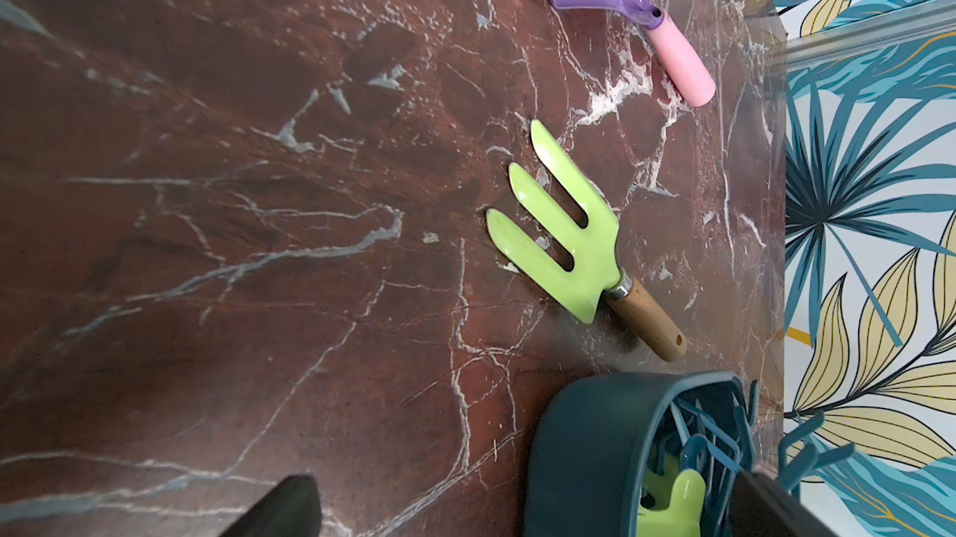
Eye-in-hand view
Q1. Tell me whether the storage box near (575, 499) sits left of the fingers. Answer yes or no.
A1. No

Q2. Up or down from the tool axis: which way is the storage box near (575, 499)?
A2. Down

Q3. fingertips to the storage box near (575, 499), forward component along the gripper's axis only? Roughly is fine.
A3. Roughly 0.06 m

